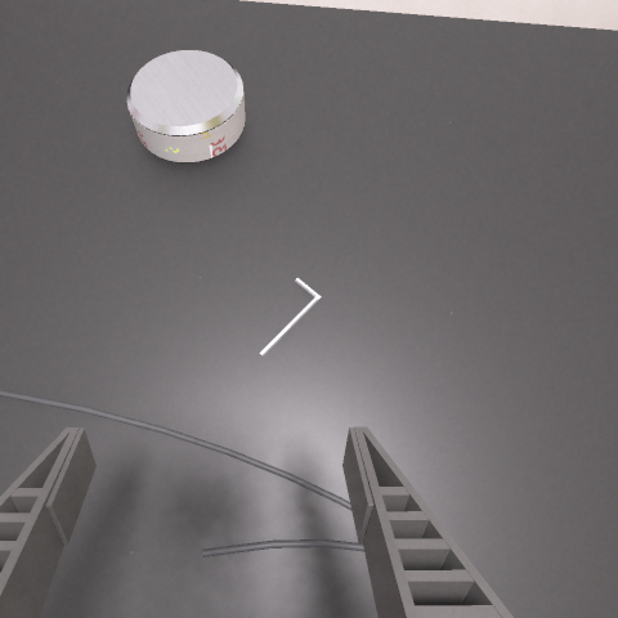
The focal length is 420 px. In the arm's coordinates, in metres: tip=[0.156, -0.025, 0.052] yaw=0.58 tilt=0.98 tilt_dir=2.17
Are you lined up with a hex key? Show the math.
Hex key: at (295, 319)
Going straight down, the gripper lands at: (242, 467)
Gap right in the image ≈ 0.033 m
Gap up in the image ≈ 0.086 m
Image right, in the arm's axes = (cos(yaw), sin(yaw)) = (cos(0.58), sin(0.58)) = (0.836, 0.548)
Image up, in the arm's axes = (-sin(yaw), cos(yaw)) = (-0.548, 0.836)
Move = gap right × image right + gap up × image up = 0.033 × (0.836, 0.548) + 0.086 × (-0.548, 0.836) = (-0.020, 0.090) m
Goal = tip + move = (0.156, -0.025) + (-0.020, 0.090) = (0.136, 0.065) m
Distance to move = √((-0.020)² + 0.090²) = 0.092 m
Lined up (within 0.02 m)? 0.092 ≥ 0.02, so no
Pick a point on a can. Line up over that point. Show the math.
Can: at (187, 106)
Going straight down, the gripper lands at: (242, 467)
Gap right in the image ≈ -0.038 m
Gap up in the image ≈ 0.236 m
Image right, in the arm's axes = (cos(yaw), sin(yaw)) = (cos(0.58), sin(0.58)) = (0.836, 0.548)
Image up, in the arm's axes = (-sin(yaw), cos(yaw)) = (-0.548, 0.836)
Move = gap right × image right + gap up × image up = -0.038 × (0.836, 0.548) + 0.236 × (-0.548, 0.836) = (-0.161, 0.176) m
Goal = tip + move = (0.156, -0.025) + (-0.161, 0.176) = (-0.005, 0.151) m
Distance to move = √((-0.161)² + 0.176²) = 0.239 m
Lined up already (within 0.02 m)? 0.239 ≥ 0.02, so no
